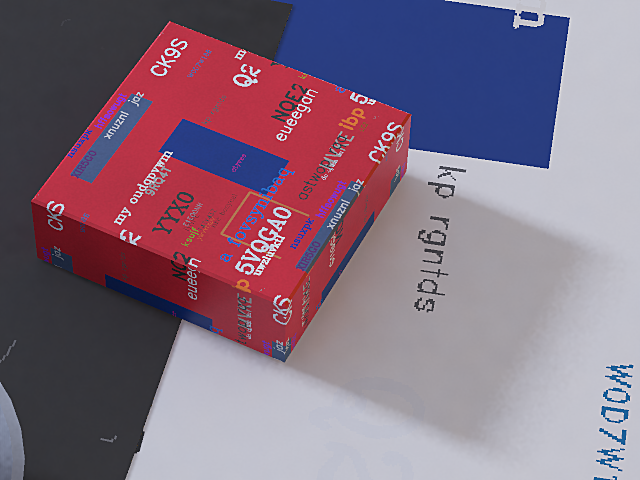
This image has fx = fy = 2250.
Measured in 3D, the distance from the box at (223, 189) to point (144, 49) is 90 mm.
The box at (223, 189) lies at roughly 648 mm from the camera.
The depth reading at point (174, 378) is 640 mm.
